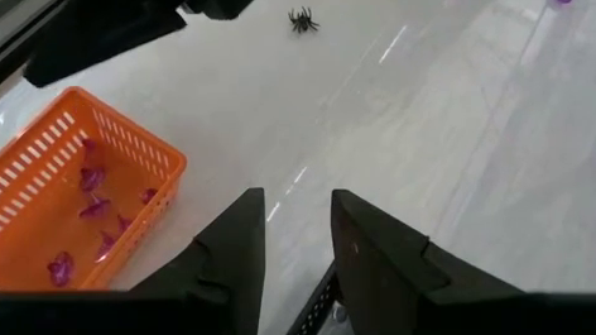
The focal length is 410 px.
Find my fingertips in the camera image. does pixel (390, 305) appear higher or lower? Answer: lower
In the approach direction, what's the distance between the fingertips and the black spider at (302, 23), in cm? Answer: ~32.5 centimeters
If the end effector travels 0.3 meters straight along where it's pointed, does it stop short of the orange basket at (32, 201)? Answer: no
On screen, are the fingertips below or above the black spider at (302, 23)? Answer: below
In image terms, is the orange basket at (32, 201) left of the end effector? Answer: yes
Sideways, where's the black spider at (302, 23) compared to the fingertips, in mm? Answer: right 29 millimeters
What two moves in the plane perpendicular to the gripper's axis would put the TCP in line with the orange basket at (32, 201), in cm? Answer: left 18.8 centimeters, down 9.9 centimeters
